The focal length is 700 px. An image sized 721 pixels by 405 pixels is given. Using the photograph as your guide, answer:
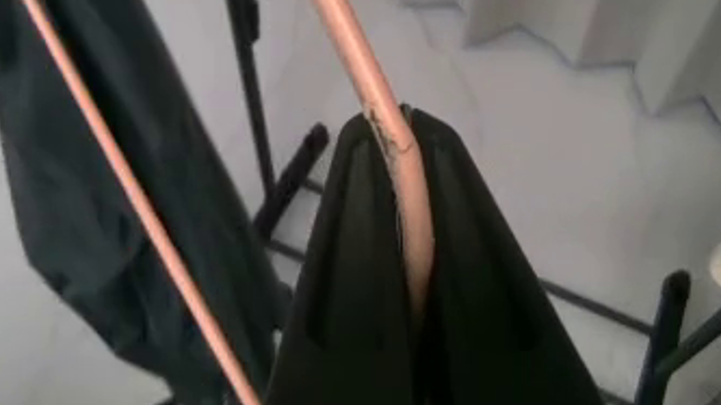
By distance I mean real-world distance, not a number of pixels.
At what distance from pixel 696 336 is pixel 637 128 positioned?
1.759 feet

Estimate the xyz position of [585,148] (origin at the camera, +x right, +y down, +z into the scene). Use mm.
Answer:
(442, -108, 1384)

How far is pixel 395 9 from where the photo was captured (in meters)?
1.564

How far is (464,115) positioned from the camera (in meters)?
1.423

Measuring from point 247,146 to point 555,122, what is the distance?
2.028ft

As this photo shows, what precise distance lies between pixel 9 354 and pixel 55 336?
0.247 feet

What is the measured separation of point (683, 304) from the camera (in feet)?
3.949

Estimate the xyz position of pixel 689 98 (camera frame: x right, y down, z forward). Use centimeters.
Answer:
(64.5, -20.5, 137.6)

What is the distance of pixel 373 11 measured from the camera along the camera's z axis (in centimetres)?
155.7

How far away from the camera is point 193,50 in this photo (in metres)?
1.498

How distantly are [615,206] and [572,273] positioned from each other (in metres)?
0.170

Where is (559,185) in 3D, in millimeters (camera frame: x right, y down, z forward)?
(378, -35, 1345)

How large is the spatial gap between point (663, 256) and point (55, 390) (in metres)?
1.060

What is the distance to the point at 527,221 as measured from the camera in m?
1.305

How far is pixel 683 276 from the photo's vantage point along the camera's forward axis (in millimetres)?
1224

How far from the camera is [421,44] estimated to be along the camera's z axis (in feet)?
4.972

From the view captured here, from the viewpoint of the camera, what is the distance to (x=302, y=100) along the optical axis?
1443 millimetres
